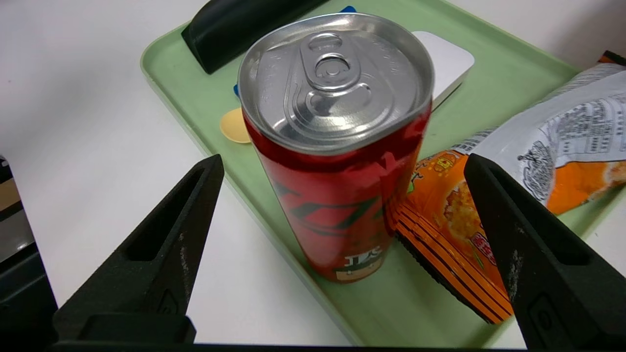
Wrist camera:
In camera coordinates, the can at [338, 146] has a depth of 8 cm.
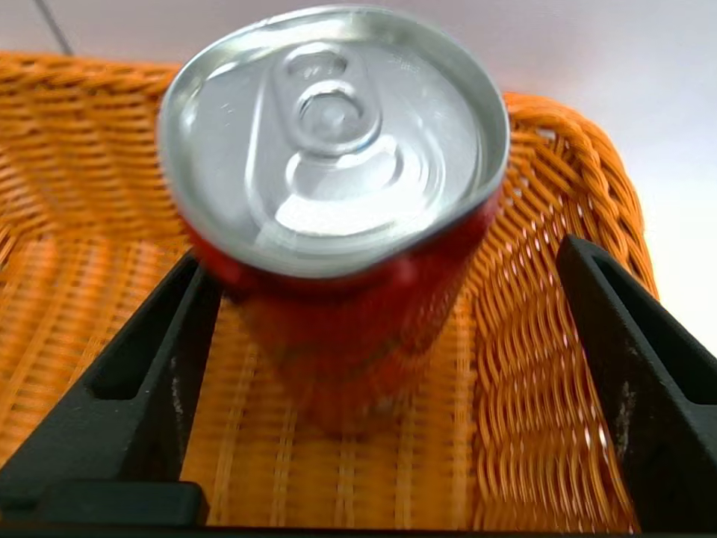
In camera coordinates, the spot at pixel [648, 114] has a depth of 20 cm.
